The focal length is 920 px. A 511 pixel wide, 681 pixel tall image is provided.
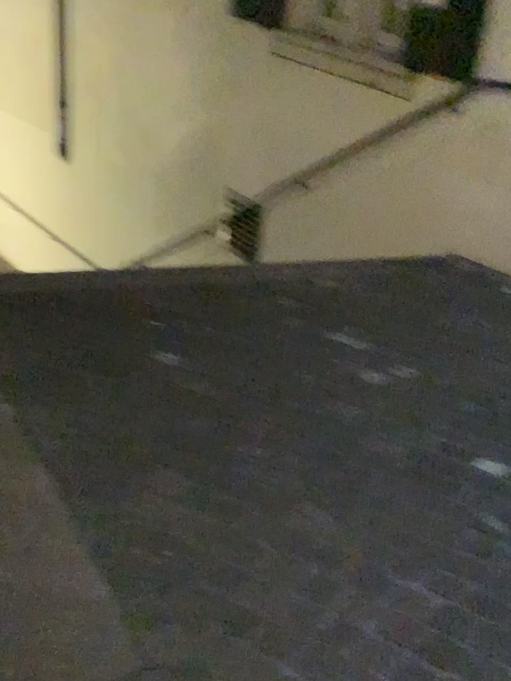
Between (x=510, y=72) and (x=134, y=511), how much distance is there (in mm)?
3042

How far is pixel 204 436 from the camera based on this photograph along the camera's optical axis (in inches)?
109

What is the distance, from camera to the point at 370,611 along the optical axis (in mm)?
2056

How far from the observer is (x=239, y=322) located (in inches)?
146

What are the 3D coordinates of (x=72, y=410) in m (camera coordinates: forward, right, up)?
(2.87, -0.57, -0.22)

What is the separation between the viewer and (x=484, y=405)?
10.3ft

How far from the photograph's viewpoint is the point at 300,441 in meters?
2.79

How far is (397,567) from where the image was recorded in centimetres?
222

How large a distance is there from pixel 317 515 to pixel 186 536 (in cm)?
37

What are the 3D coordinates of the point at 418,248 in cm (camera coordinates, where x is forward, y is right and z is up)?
(501, 88, 50)

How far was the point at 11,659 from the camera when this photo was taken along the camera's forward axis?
1.83 metres

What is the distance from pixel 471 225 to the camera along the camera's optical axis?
4.75 meters

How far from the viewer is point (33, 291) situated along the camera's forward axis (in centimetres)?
384

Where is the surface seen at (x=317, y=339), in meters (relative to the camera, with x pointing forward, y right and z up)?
(3.59, 0.24, 0.00)
